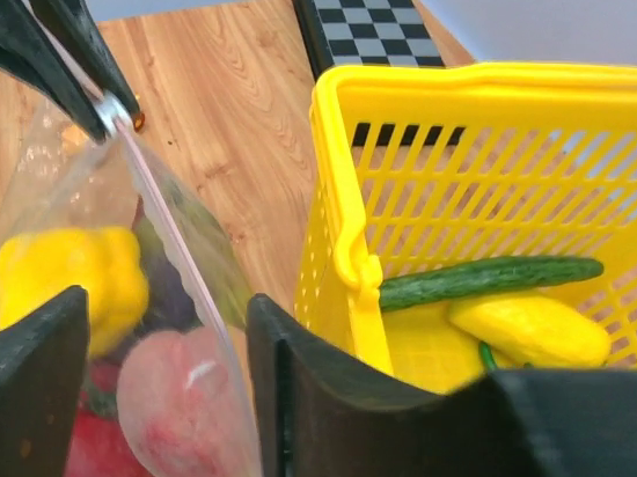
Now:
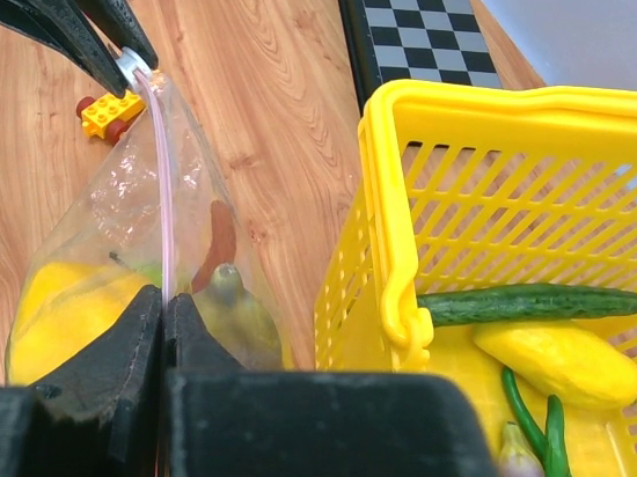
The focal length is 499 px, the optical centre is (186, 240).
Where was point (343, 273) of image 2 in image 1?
[313, 255]
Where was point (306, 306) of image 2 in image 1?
[287, 300]
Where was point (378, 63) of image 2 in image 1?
hidden
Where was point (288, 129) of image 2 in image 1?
[259, 138]
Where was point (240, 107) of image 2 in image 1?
[211, 121]
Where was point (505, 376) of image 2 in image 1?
[482, 351]
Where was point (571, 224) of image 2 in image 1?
[520, 193]
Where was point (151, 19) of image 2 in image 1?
[122, 47]
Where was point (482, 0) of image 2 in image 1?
[432, 12]
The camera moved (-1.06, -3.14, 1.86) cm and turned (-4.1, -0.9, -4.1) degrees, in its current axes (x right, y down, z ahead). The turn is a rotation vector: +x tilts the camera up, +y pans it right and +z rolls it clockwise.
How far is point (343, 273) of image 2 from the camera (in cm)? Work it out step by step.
Same point in image 1: (313, 255)
Lens distortion: small
Corrected for the turn = (313, 255) rotated by (4.1, 0.9, 4.1) degrees = (321, 229)
Parallax in y = 229 - 273 = -44 px
Pixels from centre = 229 - 240 = -11 px
Depth = (focal length · move down - pixels from centre · move ahead) / parallax = (499 · (-3.14) - (-11) · 1.86) / (-44) = (-1566.86 - (-20.46)) / (-44) = -1546.4 / (-44) = 35.1 cm
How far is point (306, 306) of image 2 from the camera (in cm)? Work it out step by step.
Same point in image 1: (287, 300)
Lens distortion: small
Corrected for the turn = (287, 300) rotated by (4.1, 0.9, 4.1) degrees = (291, 271)
Parallax in y = 271 - 306 = -35 px
Pixels from centre = 271 - 240 = 31 px
Depth = (focal length · move down - pixels from centre · move ahead) / parallax = (499 · (-3.14) - 31 · 1.86) / (-35) = (-1566.86 - 57.66) / (-35) = -1624.52 / (-35) = 46.4 cm
